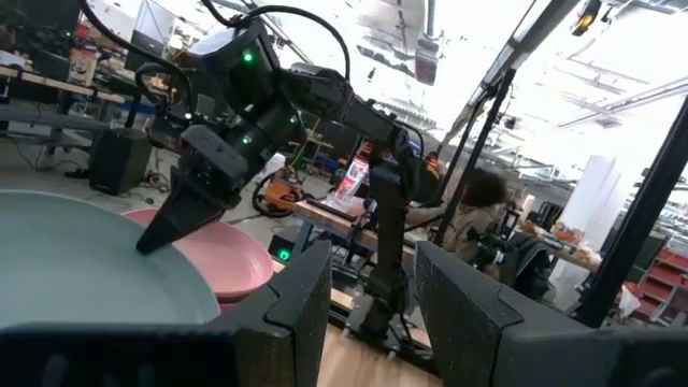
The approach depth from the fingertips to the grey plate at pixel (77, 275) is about 0.162 m.
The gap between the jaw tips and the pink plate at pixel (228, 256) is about 0.426 m.
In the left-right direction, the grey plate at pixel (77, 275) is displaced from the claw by 0.246 m to the left.
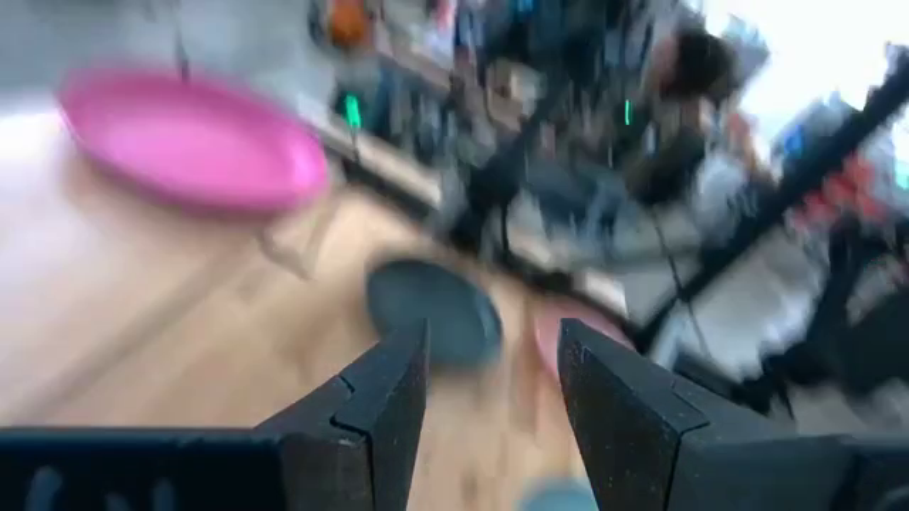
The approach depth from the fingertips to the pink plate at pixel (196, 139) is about 0.322 m.
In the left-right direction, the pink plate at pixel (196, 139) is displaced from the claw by 0.244 m to the left.
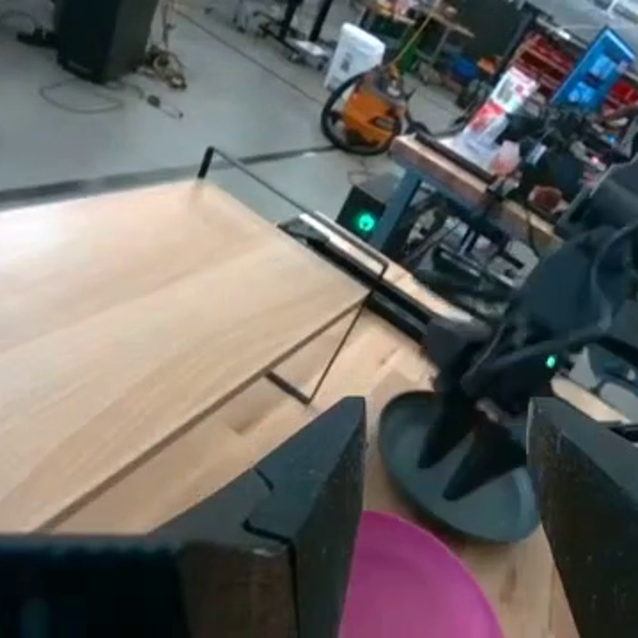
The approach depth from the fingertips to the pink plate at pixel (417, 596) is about 0.273 m.
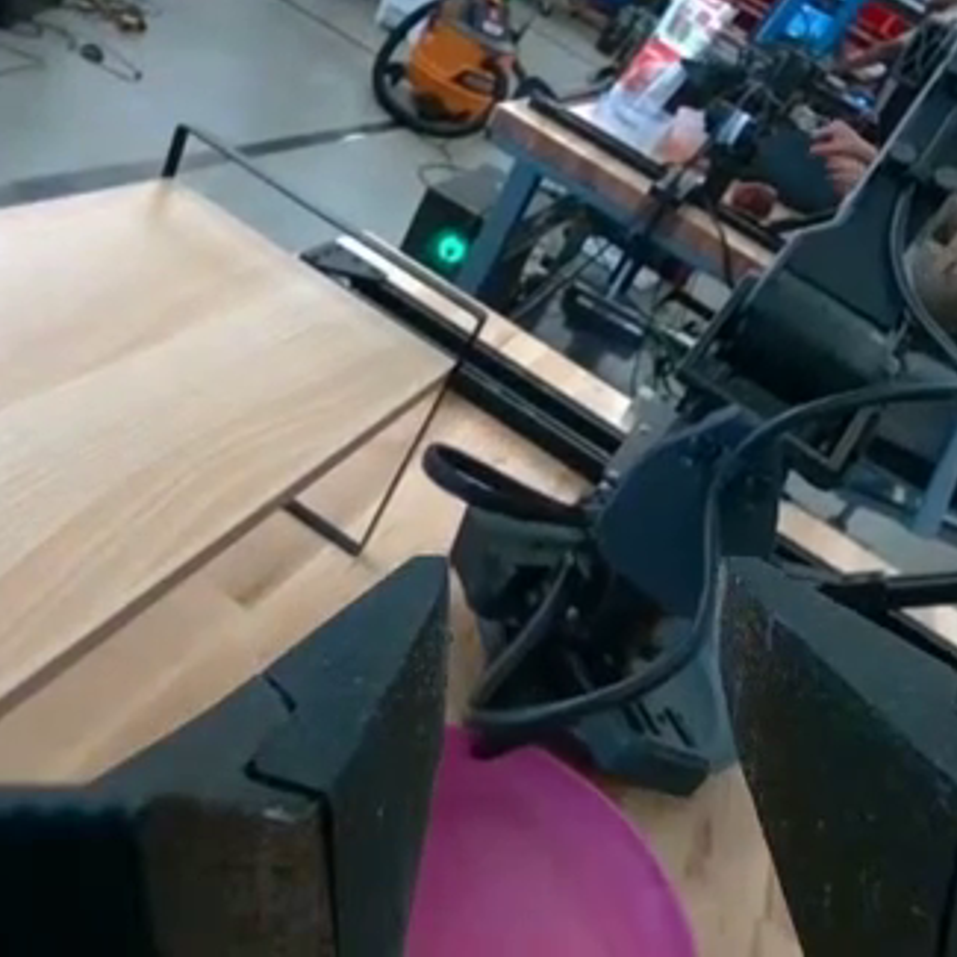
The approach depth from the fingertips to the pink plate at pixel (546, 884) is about 0.267 m.
